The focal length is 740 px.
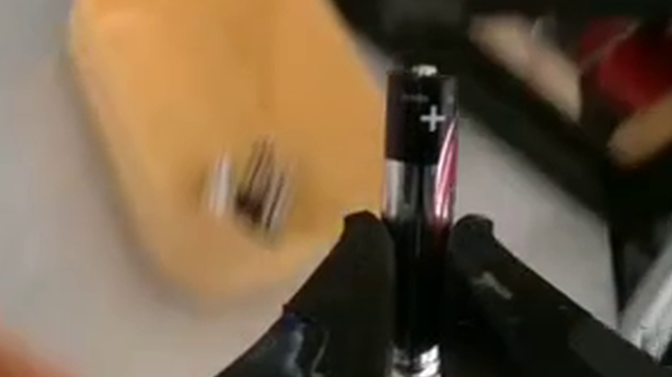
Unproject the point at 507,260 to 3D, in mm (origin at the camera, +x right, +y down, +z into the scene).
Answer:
(20, 8, 89)

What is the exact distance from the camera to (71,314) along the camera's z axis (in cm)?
24.6

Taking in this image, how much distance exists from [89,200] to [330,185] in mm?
99

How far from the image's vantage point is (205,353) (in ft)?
0.883

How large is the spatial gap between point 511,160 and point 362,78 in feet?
0.655

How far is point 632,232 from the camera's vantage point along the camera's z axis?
498 mm

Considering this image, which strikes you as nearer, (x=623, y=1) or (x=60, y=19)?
(x=60, y=19)

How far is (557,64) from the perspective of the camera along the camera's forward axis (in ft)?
2.004

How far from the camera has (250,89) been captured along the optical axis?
0.339 m

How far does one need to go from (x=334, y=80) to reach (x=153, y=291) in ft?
0.377

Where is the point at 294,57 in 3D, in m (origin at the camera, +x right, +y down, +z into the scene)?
(-0.019, -0.059, 0.325)

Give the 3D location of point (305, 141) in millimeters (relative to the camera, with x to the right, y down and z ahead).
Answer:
(-14, -21, 324)

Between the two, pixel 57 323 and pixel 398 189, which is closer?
pixel 398 189

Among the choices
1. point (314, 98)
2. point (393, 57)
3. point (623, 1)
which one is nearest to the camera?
point (314, 98)

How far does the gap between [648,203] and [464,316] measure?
0.446 m

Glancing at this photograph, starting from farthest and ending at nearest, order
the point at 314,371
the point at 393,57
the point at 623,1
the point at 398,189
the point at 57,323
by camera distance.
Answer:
the point at 393,57 → the point at 623,1 → the point at 57,323 → the point at 398,189 → the point at 314,371

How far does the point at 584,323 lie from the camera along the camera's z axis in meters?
0.072

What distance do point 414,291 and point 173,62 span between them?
25.3cm

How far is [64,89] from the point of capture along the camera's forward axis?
0.950ft

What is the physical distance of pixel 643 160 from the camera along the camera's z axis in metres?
0.479

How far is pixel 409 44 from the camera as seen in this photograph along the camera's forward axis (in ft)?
1.468

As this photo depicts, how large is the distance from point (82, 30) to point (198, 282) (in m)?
0.102

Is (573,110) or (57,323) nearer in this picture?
(57,323)
